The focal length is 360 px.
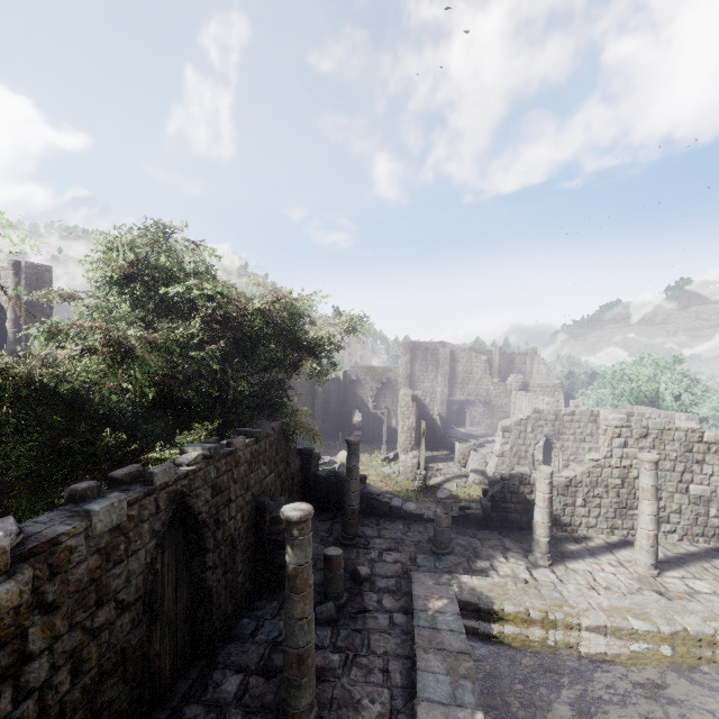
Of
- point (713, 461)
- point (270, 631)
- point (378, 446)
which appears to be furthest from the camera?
point (378, 446)

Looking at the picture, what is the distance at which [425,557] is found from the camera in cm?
1290

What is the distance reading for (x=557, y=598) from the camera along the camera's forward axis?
34.2 ft

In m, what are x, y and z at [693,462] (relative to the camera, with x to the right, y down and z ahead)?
(13.47, 4.14, 14.49)

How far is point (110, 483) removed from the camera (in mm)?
6289

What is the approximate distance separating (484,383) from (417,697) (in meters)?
42.3

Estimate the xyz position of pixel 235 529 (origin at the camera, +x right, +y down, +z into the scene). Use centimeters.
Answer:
(-326, 447, 944)

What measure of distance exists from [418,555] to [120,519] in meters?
10.6

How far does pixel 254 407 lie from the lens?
1441cm

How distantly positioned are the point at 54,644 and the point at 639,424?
18440 millimetres

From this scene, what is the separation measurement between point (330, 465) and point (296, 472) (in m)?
16.0

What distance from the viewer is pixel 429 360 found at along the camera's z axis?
47.1 m

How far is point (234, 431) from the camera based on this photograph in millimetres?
10883

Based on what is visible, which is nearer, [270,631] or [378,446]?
[270,631]

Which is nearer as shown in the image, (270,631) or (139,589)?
(139,589)

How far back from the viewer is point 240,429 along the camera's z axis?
10.9m

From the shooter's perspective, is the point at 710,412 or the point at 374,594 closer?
the point at 374,594

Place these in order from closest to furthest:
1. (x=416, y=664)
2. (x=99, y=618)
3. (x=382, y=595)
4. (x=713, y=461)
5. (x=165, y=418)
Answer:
1. (x=99, y=618)
2. (x=416, y=664)
3. (x=382, y=595)
4. (x=165, y=418)
5. (x=713, y=461)

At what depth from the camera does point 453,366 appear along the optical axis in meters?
46.8

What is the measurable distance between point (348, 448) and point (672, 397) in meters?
35.7

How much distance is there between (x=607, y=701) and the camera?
25.7 feet

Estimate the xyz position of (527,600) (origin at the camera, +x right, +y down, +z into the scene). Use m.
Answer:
(4.75, 6.81, 10.16)

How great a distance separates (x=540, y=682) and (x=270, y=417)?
10.1m
